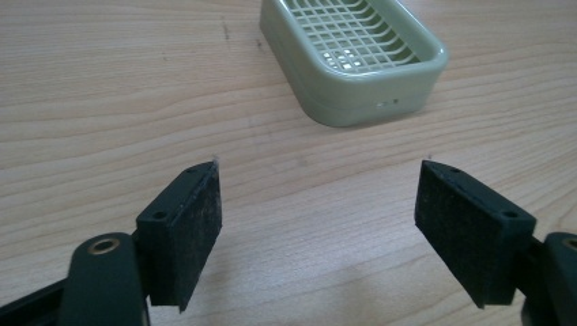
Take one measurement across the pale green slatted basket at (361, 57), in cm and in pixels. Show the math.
True span ≈ 9.7 cm
Opposite edges: (279, 63), (445, 63)
Span in pixels = 445 - 279 = 166 px
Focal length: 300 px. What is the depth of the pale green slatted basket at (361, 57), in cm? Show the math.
Depth = focal length · true span / span in pixels = 300 · 9.7 / 166 = 17.5 cm
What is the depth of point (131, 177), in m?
0.140
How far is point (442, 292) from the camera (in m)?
0.125
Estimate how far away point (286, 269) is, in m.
0.124
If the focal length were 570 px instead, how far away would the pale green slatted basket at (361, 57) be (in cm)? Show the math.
Depth = focal length · true span / span in pixels = 570 · 9.7 / 166 = 33.3 cm
